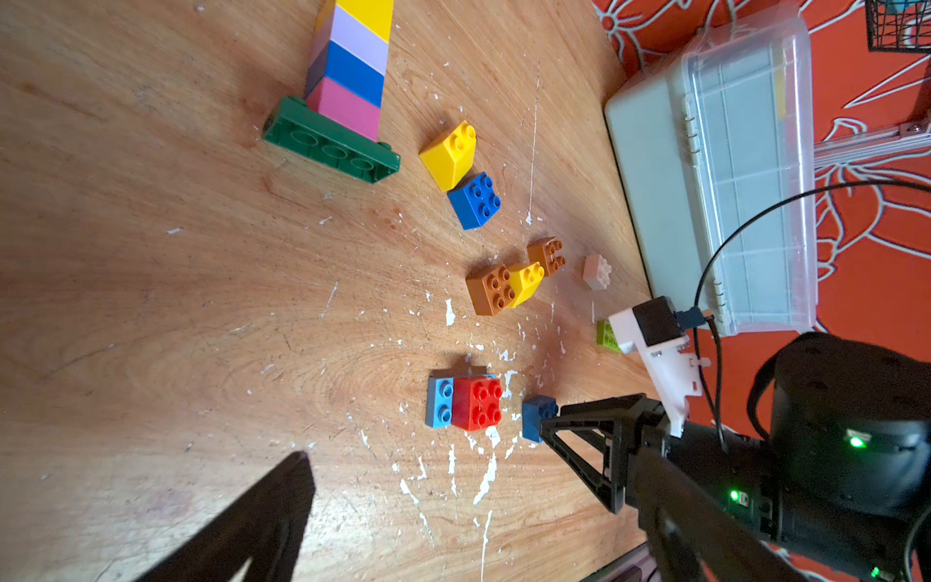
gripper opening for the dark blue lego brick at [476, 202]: 35 millimeters
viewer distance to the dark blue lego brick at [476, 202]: 256 millimeters
